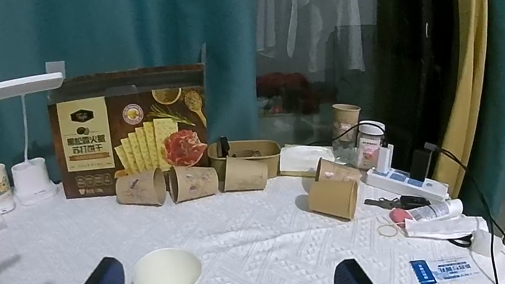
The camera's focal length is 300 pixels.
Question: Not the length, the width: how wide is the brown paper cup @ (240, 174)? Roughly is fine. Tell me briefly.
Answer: 61 mm or so.

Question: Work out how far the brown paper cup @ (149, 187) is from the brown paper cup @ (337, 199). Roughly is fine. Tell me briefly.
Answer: approx 344 mm

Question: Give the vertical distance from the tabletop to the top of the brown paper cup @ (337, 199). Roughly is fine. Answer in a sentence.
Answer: It reaches 67 mm.

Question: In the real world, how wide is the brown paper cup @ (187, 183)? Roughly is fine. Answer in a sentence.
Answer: That'd be about 61 mm.

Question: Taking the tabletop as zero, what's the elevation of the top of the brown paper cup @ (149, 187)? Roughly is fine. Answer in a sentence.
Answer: Its top is 63 mm up.

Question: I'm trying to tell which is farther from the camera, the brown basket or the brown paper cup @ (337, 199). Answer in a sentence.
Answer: The brown basket, it's more distant.

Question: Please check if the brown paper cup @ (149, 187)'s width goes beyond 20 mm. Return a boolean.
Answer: True

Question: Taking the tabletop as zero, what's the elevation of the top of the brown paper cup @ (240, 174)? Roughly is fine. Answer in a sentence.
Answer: Its top is 65 mm up.

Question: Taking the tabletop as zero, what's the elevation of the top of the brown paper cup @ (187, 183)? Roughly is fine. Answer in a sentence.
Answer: Its top is 66 mm up.

